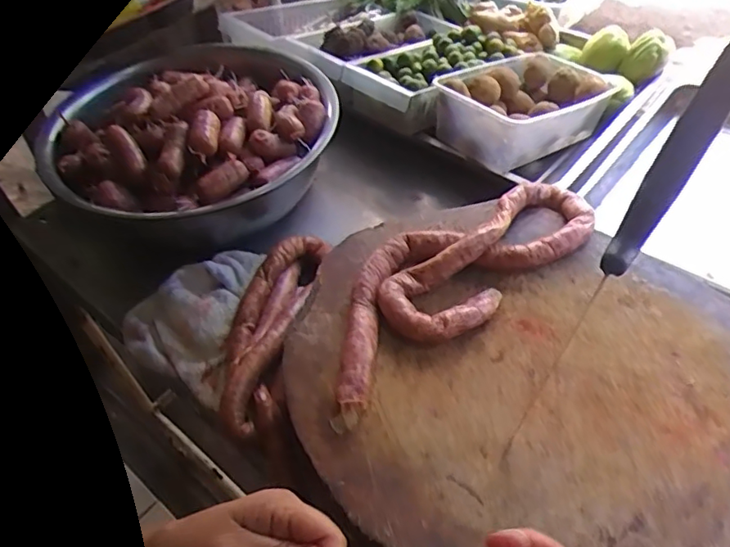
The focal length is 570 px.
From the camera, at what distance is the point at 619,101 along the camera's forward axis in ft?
2.707

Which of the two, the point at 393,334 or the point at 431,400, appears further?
the point at 393,334

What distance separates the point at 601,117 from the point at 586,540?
632 millimetres

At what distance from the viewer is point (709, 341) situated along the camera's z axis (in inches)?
20.37

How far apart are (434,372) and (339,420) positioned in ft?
0.317

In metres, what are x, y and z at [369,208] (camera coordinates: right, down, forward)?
(0.006, -0.094, 0.829)

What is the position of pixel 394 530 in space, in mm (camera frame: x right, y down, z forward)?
(21, 189, 423)

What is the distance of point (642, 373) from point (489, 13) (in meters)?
0.693

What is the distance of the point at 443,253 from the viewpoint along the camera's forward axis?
568mm

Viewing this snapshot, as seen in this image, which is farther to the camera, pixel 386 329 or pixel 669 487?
pixel 386 329

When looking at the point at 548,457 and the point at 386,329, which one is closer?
the point at 548,457

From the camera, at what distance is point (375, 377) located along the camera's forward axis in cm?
51.3

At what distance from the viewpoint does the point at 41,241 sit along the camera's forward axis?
2.602 feet

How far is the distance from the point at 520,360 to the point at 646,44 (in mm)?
591

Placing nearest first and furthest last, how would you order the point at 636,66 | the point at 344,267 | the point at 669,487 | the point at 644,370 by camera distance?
1. the point at 669,487
2. the point at 644,370
3. the point at 344,267
4. the point at 636,66

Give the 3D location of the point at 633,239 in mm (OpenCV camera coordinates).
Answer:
(156, -20, 334)

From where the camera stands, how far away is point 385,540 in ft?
1.372

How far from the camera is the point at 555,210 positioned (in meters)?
0.646

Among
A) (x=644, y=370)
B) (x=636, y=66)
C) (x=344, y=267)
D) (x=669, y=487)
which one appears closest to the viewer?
(x=669, y=487)

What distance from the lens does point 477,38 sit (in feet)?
3.011

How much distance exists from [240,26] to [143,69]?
0.548 ft

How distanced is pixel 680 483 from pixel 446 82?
1.820ft

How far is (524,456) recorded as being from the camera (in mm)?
462
